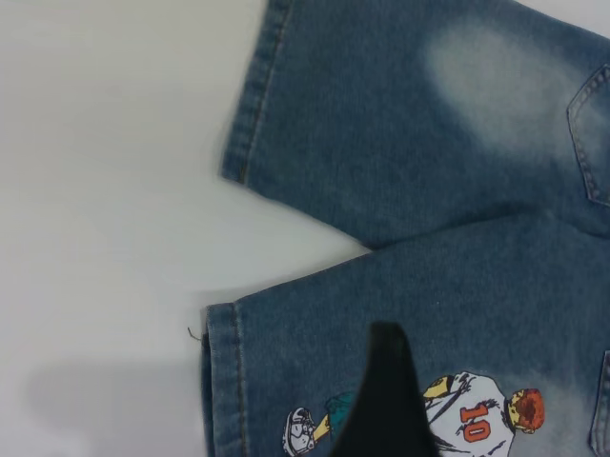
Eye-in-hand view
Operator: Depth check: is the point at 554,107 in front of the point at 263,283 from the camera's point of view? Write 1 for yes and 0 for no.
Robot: 0
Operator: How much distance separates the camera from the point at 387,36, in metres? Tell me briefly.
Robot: Close to 0.422 metres.
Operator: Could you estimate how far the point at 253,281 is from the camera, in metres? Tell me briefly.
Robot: Around 0.352 metres.
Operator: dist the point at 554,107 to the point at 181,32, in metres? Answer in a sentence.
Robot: I'd say 0.279 metres.
